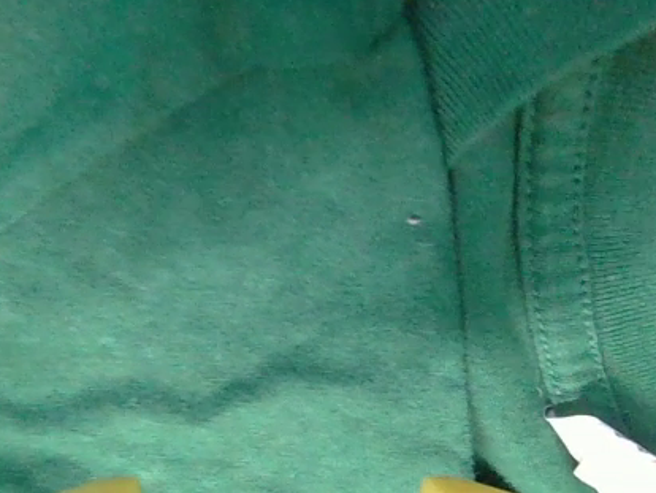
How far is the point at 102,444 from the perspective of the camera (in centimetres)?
14.3

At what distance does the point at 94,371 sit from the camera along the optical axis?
0.14 m

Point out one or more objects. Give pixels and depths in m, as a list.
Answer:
- label (633, 470): 0.118 m

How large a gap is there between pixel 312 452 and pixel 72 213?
0.07 metres

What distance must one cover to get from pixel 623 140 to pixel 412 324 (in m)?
0.05

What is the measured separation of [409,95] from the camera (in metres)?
0.10

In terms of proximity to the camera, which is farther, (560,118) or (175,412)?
(175,412)

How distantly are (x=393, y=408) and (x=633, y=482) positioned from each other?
0.151 ft

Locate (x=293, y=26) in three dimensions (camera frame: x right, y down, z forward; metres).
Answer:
(-0.005, -0.034, 0.098)

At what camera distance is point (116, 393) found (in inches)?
5.41

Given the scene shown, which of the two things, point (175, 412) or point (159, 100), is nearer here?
point (159, 100)

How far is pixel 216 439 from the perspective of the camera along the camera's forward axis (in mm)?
137

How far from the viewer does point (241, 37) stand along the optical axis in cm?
10.0

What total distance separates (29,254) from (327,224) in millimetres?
64

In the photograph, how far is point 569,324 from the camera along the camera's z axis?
0.11 m

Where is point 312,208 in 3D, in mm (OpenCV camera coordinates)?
(-3, -7, 111)

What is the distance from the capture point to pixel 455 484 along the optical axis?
8.6 cm
